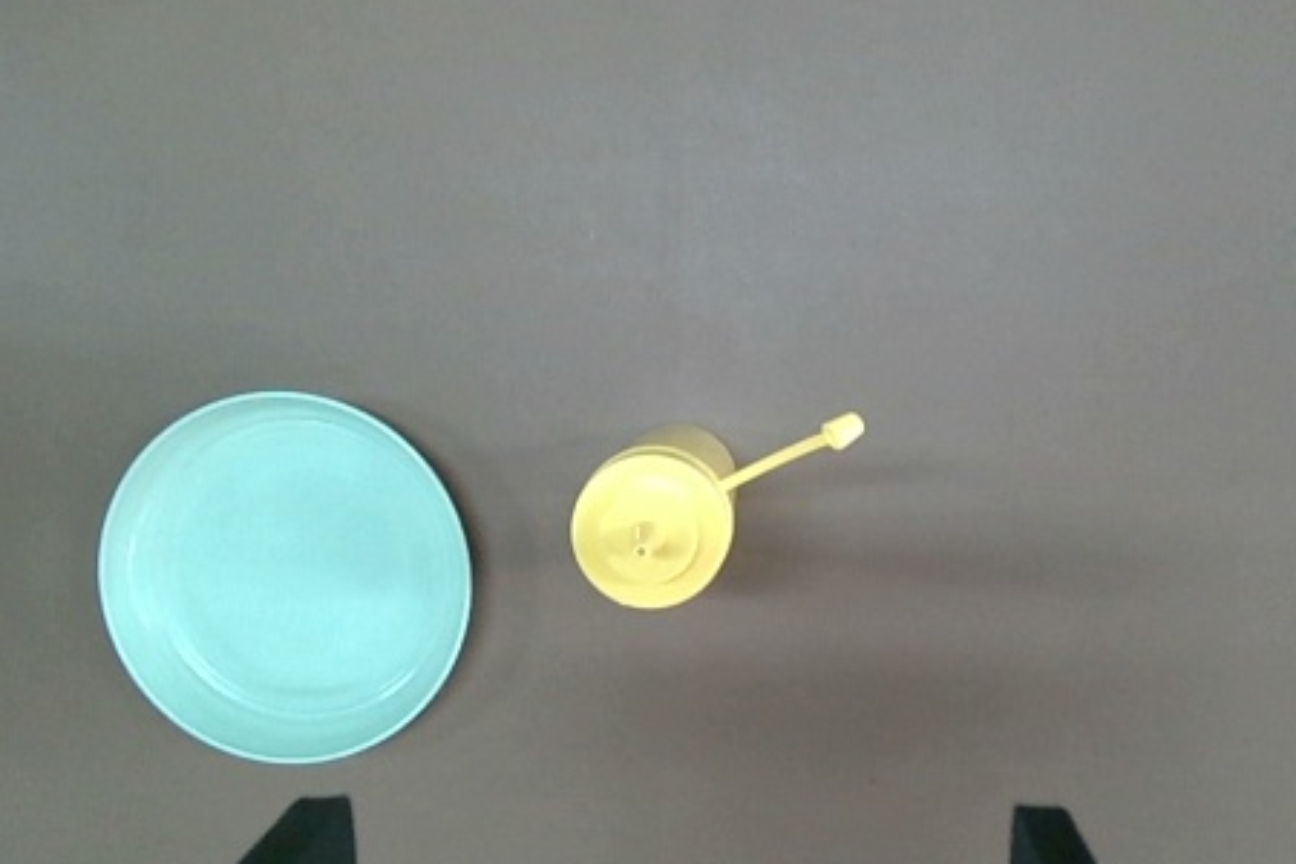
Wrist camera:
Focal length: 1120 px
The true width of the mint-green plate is 19.8 cm.
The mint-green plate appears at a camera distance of 60.1 cm.
